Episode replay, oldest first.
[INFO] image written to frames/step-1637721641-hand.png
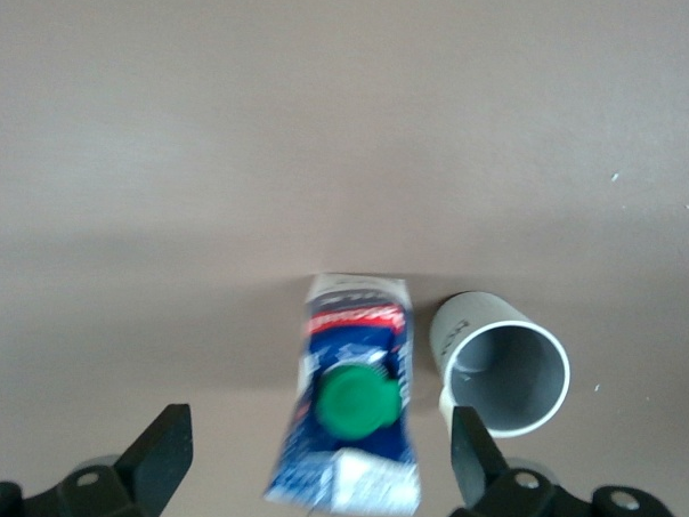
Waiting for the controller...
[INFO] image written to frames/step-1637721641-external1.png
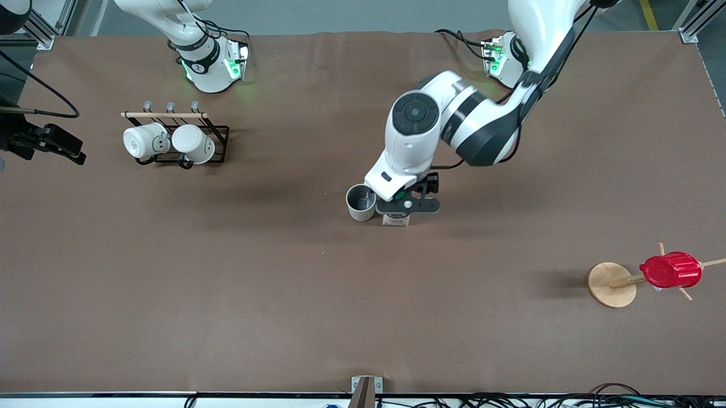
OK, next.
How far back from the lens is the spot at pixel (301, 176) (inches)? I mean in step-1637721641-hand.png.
14.4

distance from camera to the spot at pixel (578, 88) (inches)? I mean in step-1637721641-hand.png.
13.6

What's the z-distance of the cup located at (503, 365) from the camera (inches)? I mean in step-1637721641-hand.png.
14.3

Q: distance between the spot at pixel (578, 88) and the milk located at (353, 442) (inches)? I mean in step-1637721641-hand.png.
12.5

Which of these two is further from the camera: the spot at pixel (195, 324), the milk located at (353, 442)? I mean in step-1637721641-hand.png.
spot at pixel (195, 324)

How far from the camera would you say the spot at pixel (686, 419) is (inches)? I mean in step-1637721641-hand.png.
15.1

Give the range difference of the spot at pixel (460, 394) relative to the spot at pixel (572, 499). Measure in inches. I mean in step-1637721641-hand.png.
9.3

